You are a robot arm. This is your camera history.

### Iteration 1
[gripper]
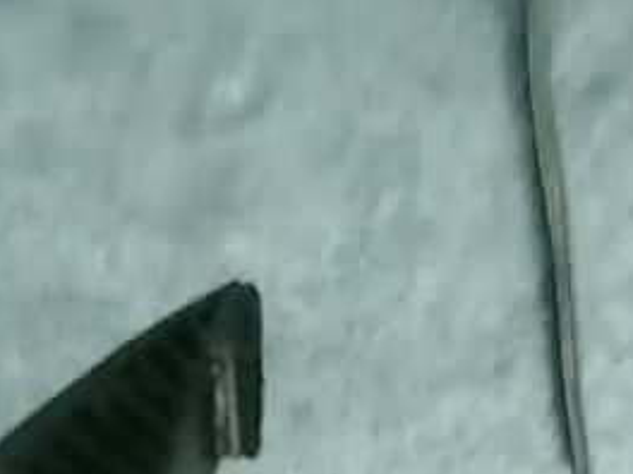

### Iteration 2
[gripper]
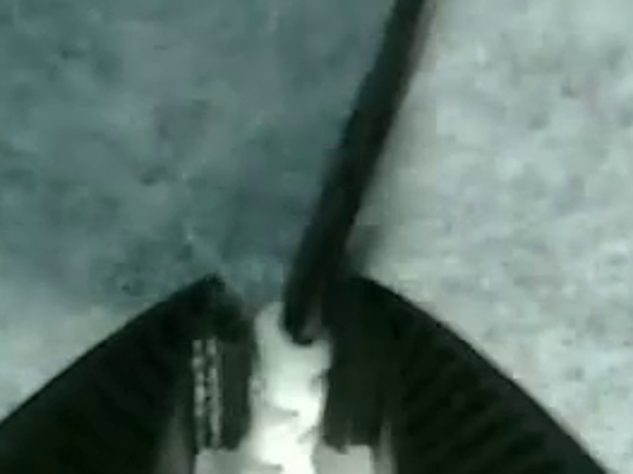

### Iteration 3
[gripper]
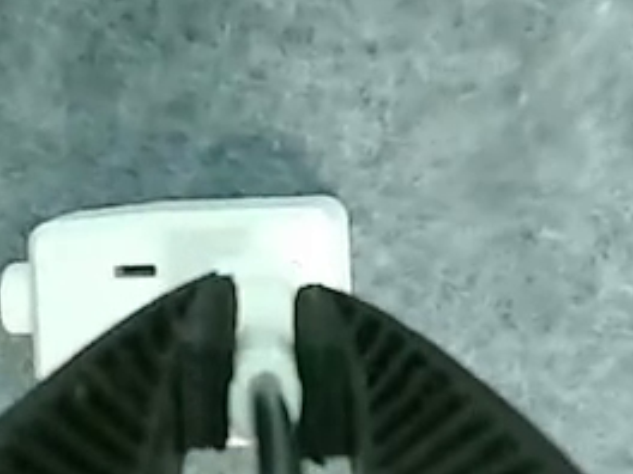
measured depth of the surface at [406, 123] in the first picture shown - 178 millimetres
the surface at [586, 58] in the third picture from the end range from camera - 174 millimetres
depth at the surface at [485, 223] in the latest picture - 176 millimetres
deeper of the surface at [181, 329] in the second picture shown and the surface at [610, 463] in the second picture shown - the surface at [610, 463] in the second picture shown
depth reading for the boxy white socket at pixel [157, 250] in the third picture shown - 163 millimetres
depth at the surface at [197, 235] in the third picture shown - 161 millimetres
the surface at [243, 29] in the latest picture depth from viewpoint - 176 millimetres
